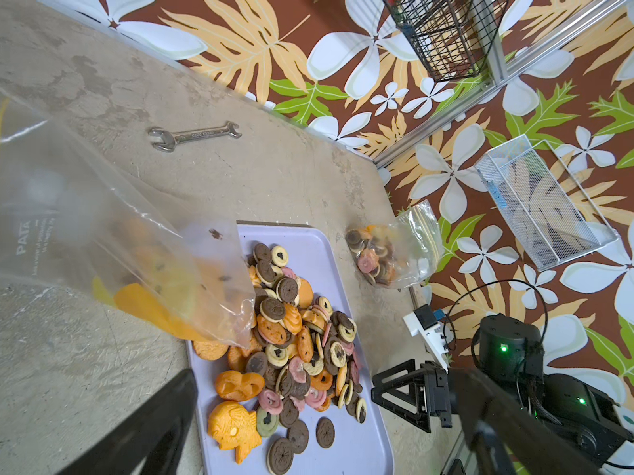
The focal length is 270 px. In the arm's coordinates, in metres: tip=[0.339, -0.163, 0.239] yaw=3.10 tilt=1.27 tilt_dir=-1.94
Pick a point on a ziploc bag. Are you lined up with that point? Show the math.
Ziploc bag: at (44, 246)
Spot straight below the gripper: (131, 426)
Error right in the image: about -0.111 m
Error up in the image: about 0.110 m
Image right, in the arm's axes = (cos(yaw), sin(yaw)) = (cos(3.10), sin(3.10)) = (-0.999, 0.042)
Image up, in the arm's axes = (-sin(yaw), cos(yaw)) = (-0.042, -0.999)
Move = error right * image right + error up * image up = -0.111 * (-0.999, 0.042) + 0.110 * (-0.042, -0.999) = (0.106, -0.115) m
Goal = tip + move = (0.339, -0.163) + (0.106, -0.115) = (0.445, -0.278) m
Length of the move = sqrt(0.106^2 + (-0.115)^2) = 0.156 m
Lined up (within 0.02 m)? 0.156 >= 0.02, so no
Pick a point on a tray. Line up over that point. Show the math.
Tray: at (359, 452)
Spot straight below the gripper: (131, 426)
Error right in the image: about 0.295 m
Error up in the image: about -0.015 m
Image right, in the arm's axes = (cos(yaw), sin(yaw)) = (cos(3.10), sin(3.10)) = (-0.999, 0.042)
Image up, in the arm's axes = (-sin(yaw), cos(yaw)) = (-0.042, -0.999)
Move = error right * image right + error up * image up = 0.295 * (-0.999, 0.042) + (-0.015) * (-0.042, -0.999) = (-0.294, 0.027) m
Goal = tip + move = (0.339, -0.163) + (-0.294, 0.027) = (0.045, -0.136) m
Length of the move = sqrt((-0.294)^2 + 0.027^2) = 0.295 m
Already lined up (within 0.02 m)? 0.295 >= 0.02, so no
